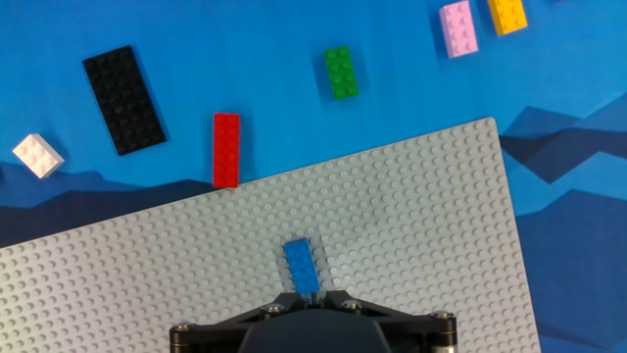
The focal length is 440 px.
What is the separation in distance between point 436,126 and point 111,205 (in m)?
0.226

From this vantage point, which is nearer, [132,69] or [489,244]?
[132,69]

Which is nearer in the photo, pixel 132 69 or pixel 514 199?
pixel 132 69

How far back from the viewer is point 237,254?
0.998 ft

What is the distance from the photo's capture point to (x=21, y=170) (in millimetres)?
293

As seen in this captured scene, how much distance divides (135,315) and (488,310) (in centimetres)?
24.9

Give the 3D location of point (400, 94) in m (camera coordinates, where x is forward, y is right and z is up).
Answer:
(0.297, 0.056, 0.059)

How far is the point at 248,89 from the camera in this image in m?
0.292

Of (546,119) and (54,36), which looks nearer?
(54,36)

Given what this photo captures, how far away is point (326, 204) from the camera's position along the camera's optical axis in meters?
0.303

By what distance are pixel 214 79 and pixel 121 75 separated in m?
0.058

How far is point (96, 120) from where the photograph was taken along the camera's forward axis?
0.290 meters

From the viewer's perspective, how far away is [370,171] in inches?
11.88

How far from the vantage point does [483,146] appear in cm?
30.2

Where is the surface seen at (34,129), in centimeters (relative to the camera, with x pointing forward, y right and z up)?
(28.9, -18.4, 3.4)

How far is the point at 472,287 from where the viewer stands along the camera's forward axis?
12.46 inches

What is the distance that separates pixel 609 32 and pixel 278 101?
228mm

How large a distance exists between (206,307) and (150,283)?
4.1 cm

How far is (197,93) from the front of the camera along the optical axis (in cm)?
29.1

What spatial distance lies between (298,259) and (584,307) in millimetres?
214

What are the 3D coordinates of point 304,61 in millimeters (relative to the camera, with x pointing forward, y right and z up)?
(291, -9, 80)
